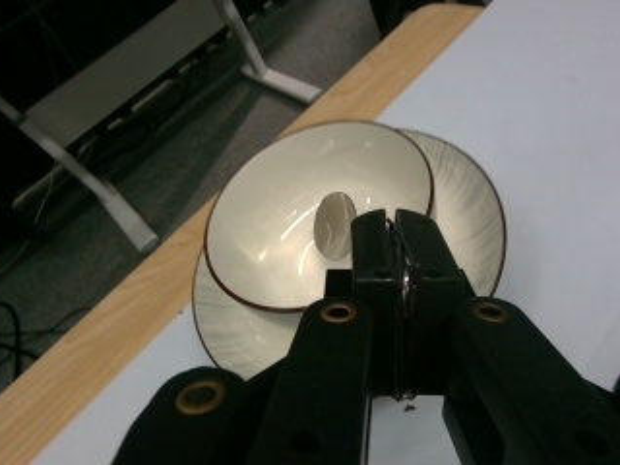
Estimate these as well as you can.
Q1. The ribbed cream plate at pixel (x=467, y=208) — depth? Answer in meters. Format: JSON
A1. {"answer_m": 0.219}

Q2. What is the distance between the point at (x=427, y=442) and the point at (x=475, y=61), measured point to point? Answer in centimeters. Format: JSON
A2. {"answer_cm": 28.5}

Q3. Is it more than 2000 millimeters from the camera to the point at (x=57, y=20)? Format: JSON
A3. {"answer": false}

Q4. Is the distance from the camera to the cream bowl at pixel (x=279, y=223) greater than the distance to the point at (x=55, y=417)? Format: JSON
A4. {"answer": false}

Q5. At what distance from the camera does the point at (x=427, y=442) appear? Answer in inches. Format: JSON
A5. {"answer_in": 7.3}

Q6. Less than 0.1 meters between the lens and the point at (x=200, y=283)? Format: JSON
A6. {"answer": false}

